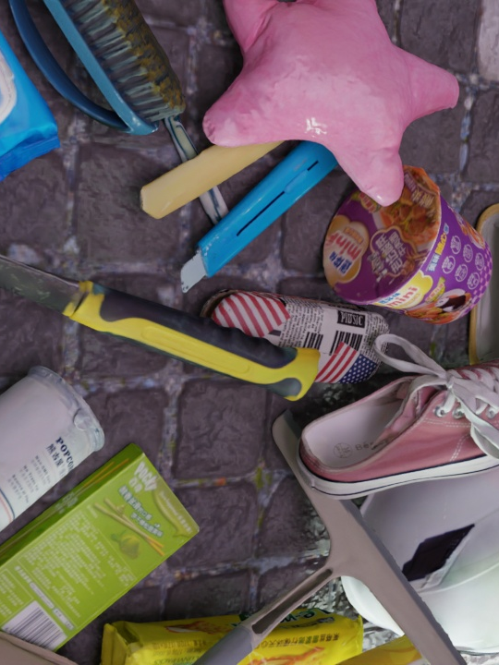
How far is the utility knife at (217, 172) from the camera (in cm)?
59.8
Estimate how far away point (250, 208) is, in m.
0.614
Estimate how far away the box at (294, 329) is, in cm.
66.2
